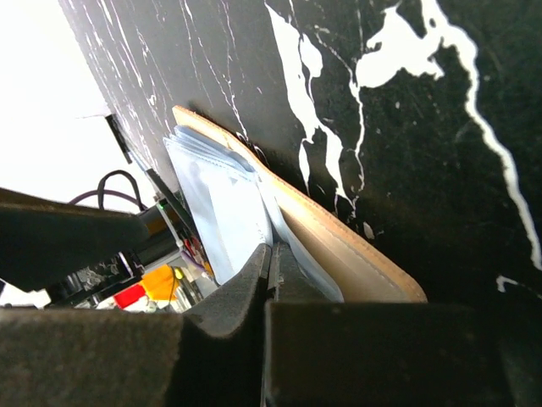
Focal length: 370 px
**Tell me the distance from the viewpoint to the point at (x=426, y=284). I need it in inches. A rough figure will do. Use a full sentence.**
The estimated depth of the point at (x=426, y=284) from the camera is 3in.

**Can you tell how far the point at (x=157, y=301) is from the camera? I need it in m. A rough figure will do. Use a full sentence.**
The estimated depth of the point at (x=157, y=301) from the camera is 0.96m.

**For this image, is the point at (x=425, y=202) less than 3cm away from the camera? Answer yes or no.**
no

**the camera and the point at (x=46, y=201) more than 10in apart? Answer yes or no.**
no

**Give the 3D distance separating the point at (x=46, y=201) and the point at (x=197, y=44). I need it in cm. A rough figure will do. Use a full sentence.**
A straight line from the point at (x=46, y=201) to the point at (x=197, y=44) would be 10cm long.

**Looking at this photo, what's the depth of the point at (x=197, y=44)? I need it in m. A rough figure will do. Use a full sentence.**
The point at (x=197, y=44) is at a depth of 0.13m.

